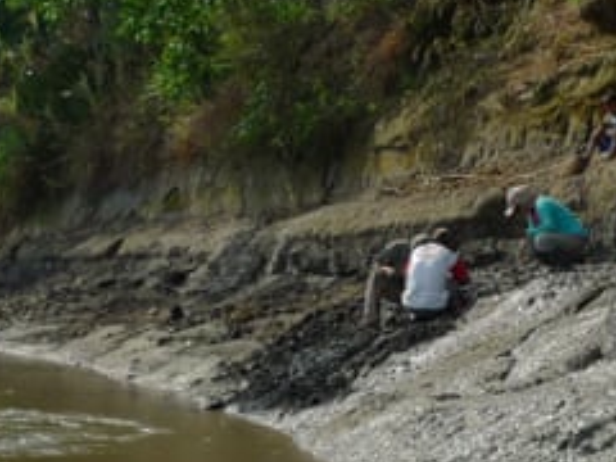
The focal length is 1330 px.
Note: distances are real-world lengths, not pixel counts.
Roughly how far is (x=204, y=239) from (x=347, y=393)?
10.1m

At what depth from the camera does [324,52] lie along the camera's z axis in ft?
68.3

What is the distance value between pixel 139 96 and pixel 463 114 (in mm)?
11289

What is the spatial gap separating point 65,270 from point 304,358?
43.5 feet

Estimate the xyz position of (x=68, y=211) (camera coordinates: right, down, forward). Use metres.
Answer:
(-4.97, -0.39, 28.96)

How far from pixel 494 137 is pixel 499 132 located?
10 cm

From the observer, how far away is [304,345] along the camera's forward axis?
45.0 feet

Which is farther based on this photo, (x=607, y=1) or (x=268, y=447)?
(x=607, y=1)

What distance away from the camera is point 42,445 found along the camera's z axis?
10705 millimetres

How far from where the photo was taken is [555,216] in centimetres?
1225

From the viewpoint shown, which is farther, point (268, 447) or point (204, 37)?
point (204, 37)

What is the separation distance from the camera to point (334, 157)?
19.8 m

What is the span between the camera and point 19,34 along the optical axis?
2976 centimetres

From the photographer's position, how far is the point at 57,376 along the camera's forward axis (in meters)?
16.6

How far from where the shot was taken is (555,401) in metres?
8.18

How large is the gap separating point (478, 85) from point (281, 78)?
4.40 meters

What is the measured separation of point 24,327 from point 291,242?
6084 mm

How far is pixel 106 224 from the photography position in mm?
26775

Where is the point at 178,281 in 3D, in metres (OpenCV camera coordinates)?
(-1.94, 0.77, 20.69)

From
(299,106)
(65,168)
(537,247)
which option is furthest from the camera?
(65,168)

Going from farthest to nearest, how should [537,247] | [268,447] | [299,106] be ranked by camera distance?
[299,106], [537,247], [268,447]

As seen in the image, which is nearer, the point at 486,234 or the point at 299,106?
the point at 486,234

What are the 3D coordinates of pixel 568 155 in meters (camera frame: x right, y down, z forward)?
(2.91, -0.86, 14.76)
